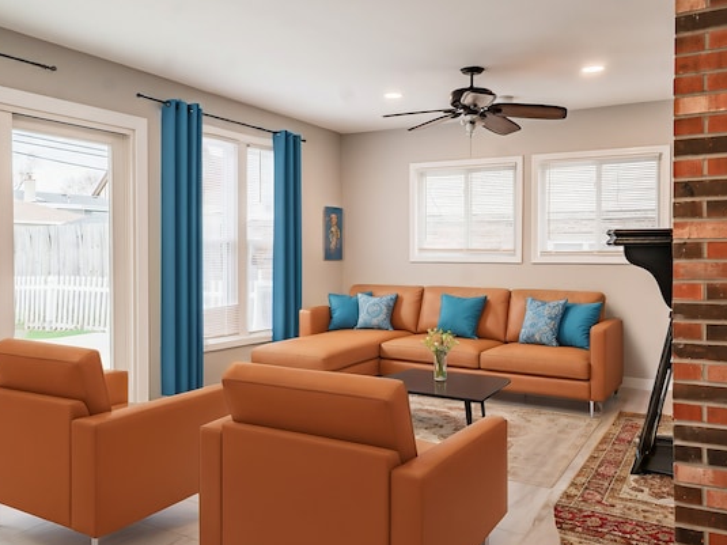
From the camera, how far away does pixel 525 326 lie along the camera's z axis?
5473mm

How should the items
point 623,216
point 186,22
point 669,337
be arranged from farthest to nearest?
1. point 623,216
2. point 186,22
3. point 669,337

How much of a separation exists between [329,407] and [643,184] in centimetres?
474

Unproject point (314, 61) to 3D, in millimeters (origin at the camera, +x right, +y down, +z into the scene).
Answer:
(-359, -1549, 4543)

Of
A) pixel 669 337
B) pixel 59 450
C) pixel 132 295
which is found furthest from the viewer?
pixel 132 295

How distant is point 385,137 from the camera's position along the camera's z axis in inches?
276

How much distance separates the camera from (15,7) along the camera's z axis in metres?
3.59

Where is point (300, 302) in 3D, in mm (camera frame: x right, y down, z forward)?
(-656, 314, 6517)

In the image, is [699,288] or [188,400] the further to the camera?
[188,400]

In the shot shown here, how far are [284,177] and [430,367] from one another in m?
2.38

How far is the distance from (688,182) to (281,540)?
1.67 m

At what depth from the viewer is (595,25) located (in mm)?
3742

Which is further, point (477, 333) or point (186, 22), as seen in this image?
point (477, 333)

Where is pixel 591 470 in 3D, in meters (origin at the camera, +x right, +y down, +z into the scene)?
(1.31, 1.13, 3.53)

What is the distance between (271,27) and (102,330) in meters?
2.60

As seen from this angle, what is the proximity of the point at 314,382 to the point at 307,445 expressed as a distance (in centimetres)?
20

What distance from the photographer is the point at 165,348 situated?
501cm

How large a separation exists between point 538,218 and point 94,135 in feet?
13.3

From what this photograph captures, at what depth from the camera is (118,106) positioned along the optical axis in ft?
15.3

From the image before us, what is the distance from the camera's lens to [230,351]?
19.1 feet

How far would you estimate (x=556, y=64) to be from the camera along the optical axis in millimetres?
4537

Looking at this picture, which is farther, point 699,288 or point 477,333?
point 477,333

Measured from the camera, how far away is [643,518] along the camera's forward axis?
2.88 meters
